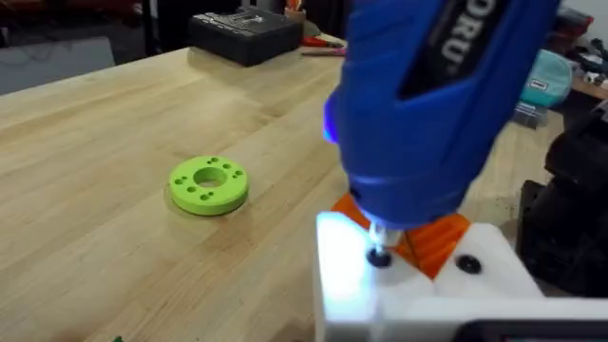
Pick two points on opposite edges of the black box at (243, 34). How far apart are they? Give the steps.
Real size ≈ 23.7 cm
Endpoints: (191, 18), (293, 49)
Size in the image = √((293 - 191)² + (49 - 18)²) = 107 px
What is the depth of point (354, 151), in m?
0.112
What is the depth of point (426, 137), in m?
0.098
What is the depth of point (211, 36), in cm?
72.7
